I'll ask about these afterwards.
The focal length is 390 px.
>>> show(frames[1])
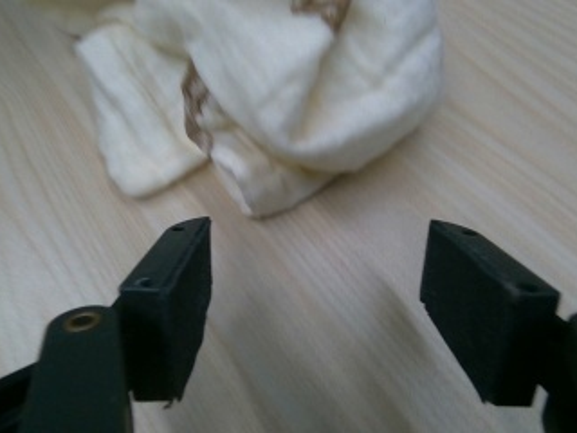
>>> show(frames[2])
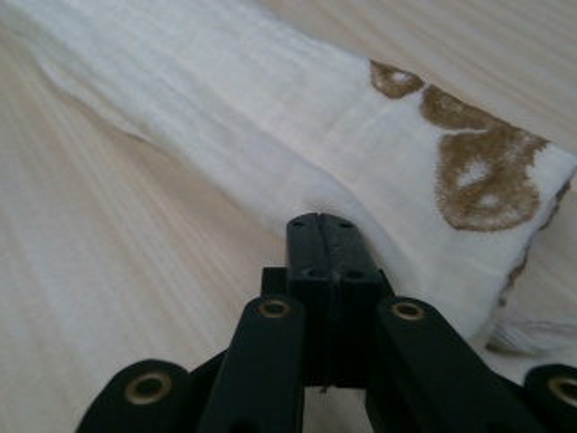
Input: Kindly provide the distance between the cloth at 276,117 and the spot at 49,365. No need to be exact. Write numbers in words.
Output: ten centimetres
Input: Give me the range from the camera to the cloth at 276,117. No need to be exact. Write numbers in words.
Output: twelve centimetres
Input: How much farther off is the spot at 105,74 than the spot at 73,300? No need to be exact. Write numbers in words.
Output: three centimetres
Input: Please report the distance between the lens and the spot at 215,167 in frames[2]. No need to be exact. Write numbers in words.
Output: twelve centimetres
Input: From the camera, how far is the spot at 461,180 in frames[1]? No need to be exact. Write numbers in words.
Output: fourteen centimetres
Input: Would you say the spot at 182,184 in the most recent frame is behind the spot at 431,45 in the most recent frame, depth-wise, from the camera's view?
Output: no
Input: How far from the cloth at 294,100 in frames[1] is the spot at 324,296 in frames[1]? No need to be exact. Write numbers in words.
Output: six centimetres
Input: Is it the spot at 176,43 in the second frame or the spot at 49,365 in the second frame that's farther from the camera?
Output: the spot at 176,43 in the second frame
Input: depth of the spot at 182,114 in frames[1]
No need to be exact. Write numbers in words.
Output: fifteen centimetres
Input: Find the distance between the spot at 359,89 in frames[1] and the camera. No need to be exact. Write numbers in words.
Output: twelve centimetres
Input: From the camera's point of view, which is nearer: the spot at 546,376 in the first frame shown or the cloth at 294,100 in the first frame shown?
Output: the spot at 546,376 in the first frame shown
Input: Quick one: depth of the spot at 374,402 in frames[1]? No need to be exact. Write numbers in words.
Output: eleven centimetres
